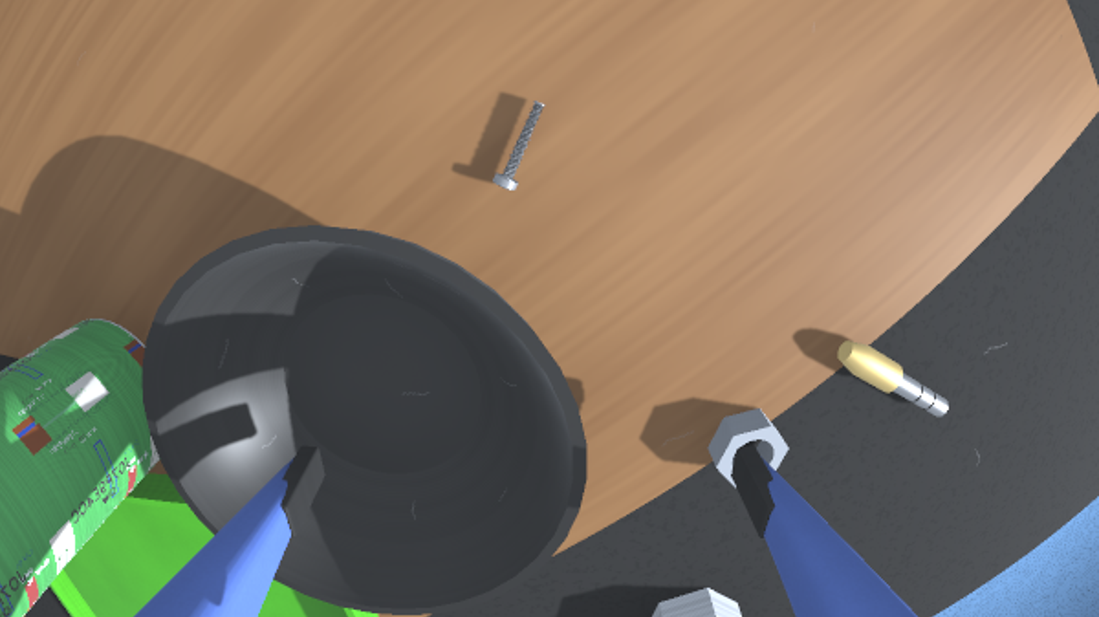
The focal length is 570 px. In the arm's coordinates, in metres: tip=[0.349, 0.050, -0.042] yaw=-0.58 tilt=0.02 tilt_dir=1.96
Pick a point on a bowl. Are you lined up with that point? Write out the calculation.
Bowl: at (381, 411)
Where the gripper would land: (528, 462)
Gap right in the picture ~ -0.040 m
Gap up in the picture ~ 0.005 m
Picture right, in the arm's axes = (cos(yaw), sin(yaw)) = (cos(-0.58), sin(-0.58)) = (0.836, -0.548)
Picture up, in the arm's axes = (-sin(yaw), cos(yaw)) = (0.548, 0.836)
Move = gap right * picture right + gap up * picture up = -0.040 * (0.836, -0.548) + 0.005 * (0.548, 0.836) = (-0.031, 0.026) m
Goal = tip + move = (0.349, 0.050) + (-0.031, 0.026) = (0.318, 0.076) m
Length of the move = sqrt((-0.031)**2 + 0.026**2) = 0.040 m
Lined up (within 0.02 m)? 0.040 >= 0.02, so no
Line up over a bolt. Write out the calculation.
Bolt: at (519, 151)
Where the gripper would land: (528, 462)
Gap right in the picture ~ -0.002 m
Gap up in the picture ~ 0.074 m
Picture right, in the arm's axes = (cos(yaw), sin(yaw)) = (cos(-0.58), sin(-0.58)) = (0.836, -0.548)
Picture up, in the arm's axes = (-sin(yaw), cos(yaw)) = (0.548, 0.836)
Move = gap right * picture right + gap up * picture up = -0.002 * (0.836, -0.548) + 0.074 * (0.548, 0.836) = (0.039, 0.063) m
Goal = tip + move = (0.349, 0.050) + (0.039, 0.063) = (0.388, 0.113) m
Length of the move = sqrt(0.039**2 + 0.063**2) = 0.074 m
Lined up to begin with (within 0.02 m)? 0.074 >= 0.02, so no
